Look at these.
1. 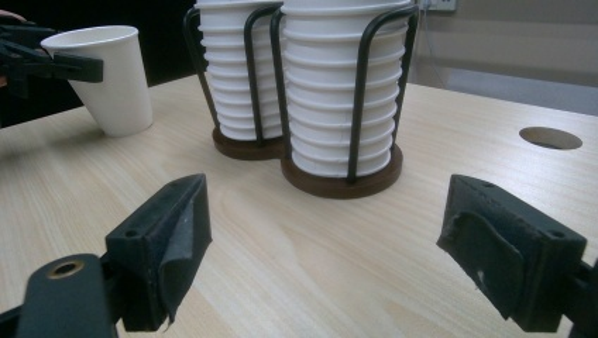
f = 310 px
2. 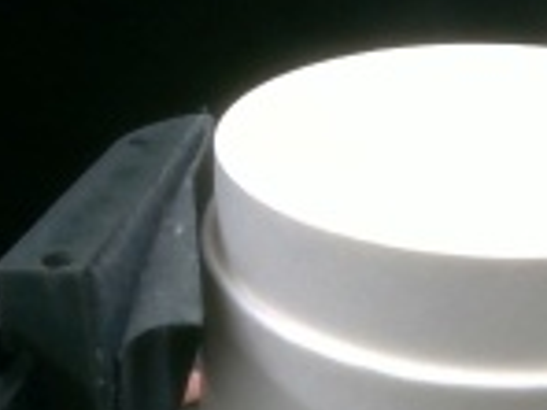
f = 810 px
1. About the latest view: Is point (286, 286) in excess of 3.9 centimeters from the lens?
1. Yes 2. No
1.
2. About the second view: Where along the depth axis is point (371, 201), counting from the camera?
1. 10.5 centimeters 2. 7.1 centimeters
2.
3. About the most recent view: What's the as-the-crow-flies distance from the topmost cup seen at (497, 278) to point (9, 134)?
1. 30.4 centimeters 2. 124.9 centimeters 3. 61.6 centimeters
2.
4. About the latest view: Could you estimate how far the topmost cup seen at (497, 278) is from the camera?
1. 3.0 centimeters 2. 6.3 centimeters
2.
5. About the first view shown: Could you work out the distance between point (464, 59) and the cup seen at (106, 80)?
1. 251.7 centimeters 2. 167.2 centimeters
2.
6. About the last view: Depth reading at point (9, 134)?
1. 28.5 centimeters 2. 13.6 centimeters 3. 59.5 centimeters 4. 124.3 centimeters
4.
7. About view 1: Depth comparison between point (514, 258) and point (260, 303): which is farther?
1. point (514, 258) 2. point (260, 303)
2.
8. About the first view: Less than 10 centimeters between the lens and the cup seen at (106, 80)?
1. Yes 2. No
2.
